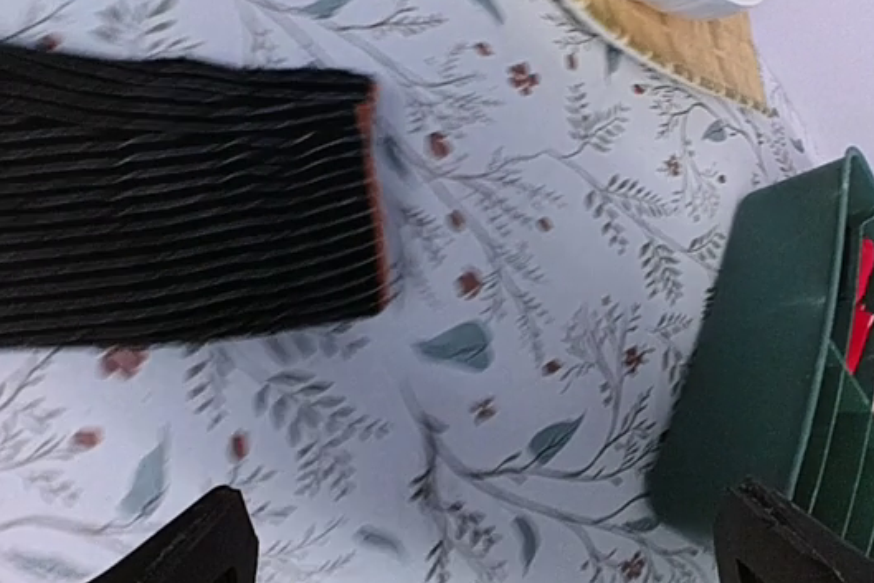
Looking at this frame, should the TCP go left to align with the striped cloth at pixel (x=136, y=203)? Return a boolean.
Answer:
true
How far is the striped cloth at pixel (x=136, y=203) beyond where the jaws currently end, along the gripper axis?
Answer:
Looks like 0.072 meters.
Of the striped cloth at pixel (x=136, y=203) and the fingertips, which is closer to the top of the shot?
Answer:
The striped cloth at pixel (x=136, y=203) is nearer the top of the shot than the fingertips.
